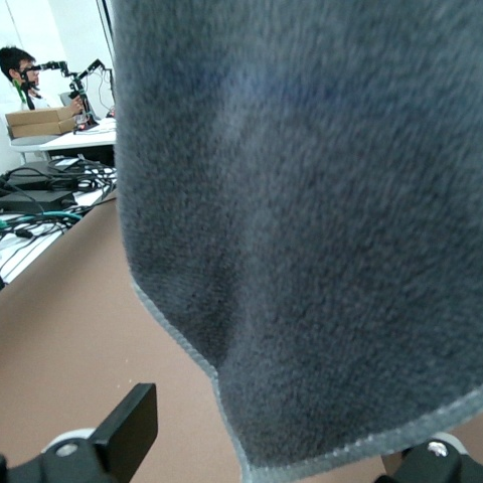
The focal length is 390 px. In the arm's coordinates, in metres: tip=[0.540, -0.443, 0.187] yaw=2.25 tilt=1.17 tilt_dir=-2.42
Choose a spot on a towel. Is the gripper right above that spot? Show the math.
Towel: pixel (356, 180)
Spot straight below the gripper: (267, 393)
Offset right in the image ≈ 0.035 m
Offset up in the image ≈ -0.026 m, after correcting for the viewing angle (in raw pixels, the point is above the landing spot)
Image right, in the arm's axes = (cos(yaw), sin(yaw)) = (cos(2.25), sin(2.25)) = (-0.628, 0.778)
Image up, in the arm's axes = (-sin(yaw), cos(yaw)) = (-0.778, -0.628)
Move = offset right * image right + offset up * image up = 0.035 * (-0.628, 0.778) + (-0.026) * (-0.778, -0.628) = (-0.002, 0.044) m
Goal = tip + move = (0.540, -0.443) + (-0.002, 0.044) = (0.538, -0.399) m
Length of the move = sqrt((-0.002)^2 + 0.044^2) = 0.044 m
Lined up (within 0.02 m)? 0.044 >= 0.02, so no
